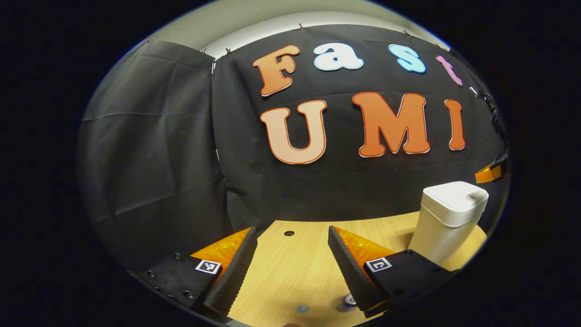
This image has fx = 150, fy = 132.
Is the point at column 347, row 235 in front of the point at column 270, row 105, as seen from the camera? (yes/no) yes
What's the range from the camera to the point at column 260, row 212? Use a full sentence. The depth of the point at column 260, row 212 is 773 millimeters.
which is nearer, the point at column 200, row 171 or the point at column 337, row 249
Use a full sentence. Between the point at column 200, row 171 and the point at column 337, row 249, the one that comes first in depth is the point at column 337, row 249.
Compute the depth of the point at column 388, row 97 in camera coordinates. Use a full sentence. The estimated depth of the point at column 388, row 97 from the camera is 466 millimeters.
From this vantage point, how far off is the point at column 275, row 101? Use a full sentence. The range from the camera to the point at column 275, row 101 is 670 millimeters.
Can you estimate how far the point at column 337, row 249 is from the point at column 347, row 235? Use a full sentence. Taking depth into account, the point at column 347, row 235 and the point at column 337, row 249 are 19 millimeters apart.
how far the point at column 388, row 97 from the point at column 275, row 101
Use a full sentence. Going straight from the point at column 388, row 97 to the point at column 275, row 101 covers 553 millimeters.
